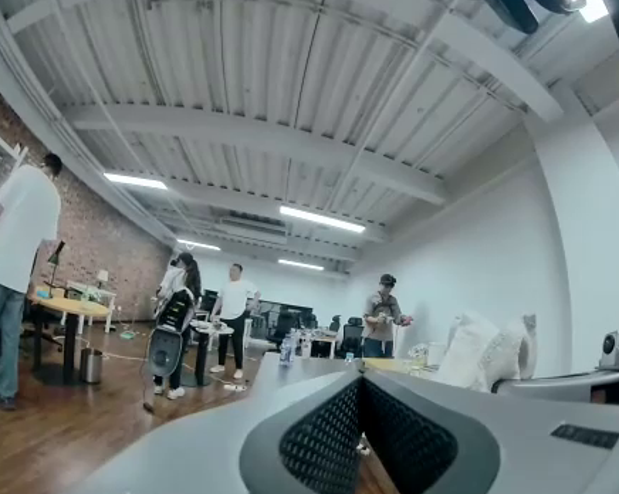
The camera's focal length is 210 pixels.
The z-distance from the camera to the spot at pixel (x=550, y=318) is 92.1 cm.
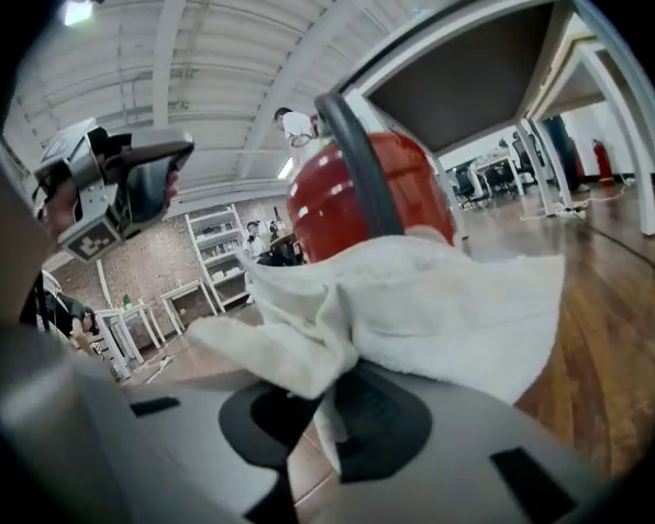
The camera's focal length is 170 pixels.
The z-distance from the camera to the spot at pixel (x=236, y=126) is 231.9 cm.
